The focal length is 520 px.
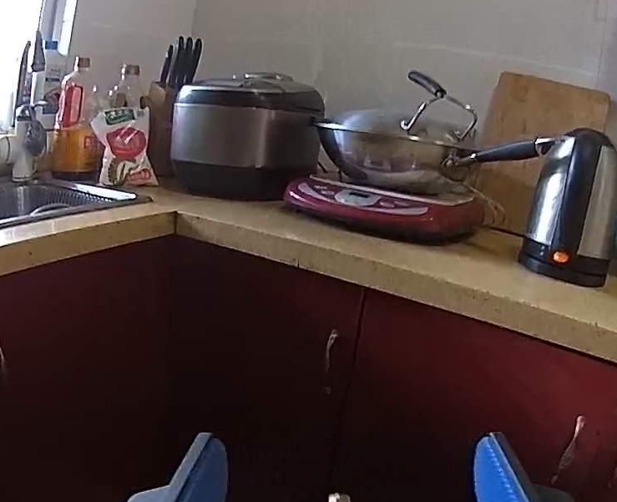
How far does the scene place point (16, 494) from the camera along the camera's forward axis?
2.008 ft

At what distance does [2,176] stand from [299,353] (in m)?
0.82

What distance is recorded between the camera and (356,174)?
35.36 inches

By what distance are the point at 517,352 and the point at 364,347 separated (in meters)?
0.21

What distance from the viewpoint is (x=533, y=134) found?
102.4 cm

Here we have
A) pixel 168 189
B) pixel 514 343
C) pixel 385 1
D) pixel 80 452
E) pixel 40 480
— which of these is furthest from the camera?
pixel 385 1

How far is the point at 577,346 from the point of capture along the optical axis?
0.54m

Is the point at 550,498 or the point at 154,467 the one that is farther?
the point at 154,467

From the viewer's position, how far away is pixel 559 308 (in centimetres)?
57.4

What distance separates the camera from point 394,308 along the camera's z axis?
67.3cm

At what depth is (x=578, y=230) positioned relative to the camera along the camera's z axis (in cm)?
67.5

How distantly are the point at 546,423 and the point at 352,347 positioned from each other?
0.29 metres

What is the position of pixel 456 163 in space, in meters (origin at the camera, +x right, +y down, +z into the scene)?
(0.241, -0.149, 0.819)

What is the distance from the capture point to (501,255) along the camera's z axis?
81.1 centimetres

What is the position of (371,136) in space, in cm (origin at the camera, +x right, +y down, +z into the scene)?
(10.4, -19.4, 85.1)

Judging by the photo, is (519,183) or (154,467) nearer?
(154,467)

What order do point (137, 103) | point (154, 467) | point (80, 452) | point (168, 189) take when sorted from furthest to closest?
point (137, 103), point (168, 189), point (154, 467), point (80, 452)

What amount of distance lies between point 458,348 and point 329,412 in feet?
0.77

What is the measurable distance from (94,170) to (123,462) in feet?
2.00

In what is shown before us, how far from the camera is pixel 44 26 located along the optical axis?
117.7 cm

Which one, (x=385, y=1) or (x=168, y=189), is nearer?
(x=168, y=189)

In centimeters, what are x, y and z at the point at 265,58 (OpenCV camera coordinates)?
(-13.0, -55.3, 139.7)

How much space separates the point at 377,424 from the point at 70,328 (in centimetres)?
47.3
